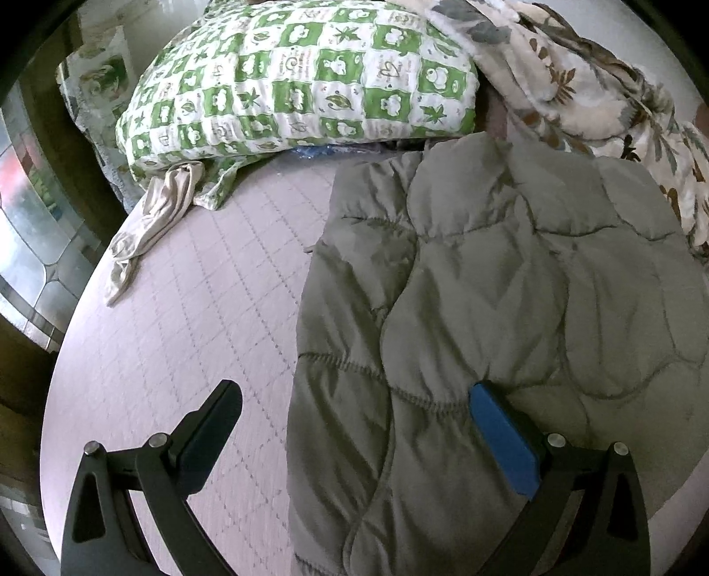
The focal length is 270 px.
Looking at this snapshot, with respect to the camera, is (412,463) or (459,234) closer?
(412,463)

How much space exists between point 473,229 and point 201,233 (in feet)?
0.978

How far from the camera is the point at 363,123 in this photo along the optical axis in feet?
0.788

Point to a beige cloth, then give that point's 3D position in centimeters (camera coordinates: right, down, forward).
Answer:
[151,222], at (-27.8, -11.2, 28.7)

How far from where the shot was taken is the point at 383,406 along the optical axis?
112mm

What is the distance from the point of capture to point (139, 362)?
8.24 inches

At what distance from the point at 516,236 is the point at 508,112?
259 mm

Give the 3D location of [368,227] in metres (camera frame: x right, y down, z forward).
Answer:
(0.010, -0.048, 0.167)

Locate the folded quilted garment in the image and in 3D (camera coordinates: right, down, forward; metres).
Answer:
(510, 288), at (0.074, -0.007, 0.113)

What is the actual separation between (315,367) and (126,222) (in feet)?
1.667

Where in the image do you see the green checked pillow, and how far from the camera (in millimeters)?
(301,80), 197 millimeters

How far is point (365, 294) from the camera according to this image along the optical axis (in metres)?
0.145

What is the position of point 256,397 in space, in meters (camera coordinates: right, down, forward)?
(-0.074, 0.072, 0.191)

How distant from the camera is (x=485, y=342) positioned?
10.9cm

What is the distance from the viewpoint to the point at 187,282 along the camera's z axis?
10.05 inches

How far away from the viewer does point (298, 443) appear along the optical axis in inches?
4.13

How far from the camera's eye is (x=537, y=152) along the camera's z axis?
0.474 ft

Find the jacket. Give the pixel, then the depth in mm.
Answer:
(488,310), 113 mm

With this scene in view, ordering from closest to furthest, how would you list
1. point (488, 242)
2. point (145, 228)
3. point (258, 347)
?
1. point (488, 242)
2. point (258, 347)
3. point (145, 228)

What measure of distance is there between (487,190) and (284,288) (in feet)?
0.607

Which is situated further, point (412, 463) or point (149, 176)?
point (149, 176)
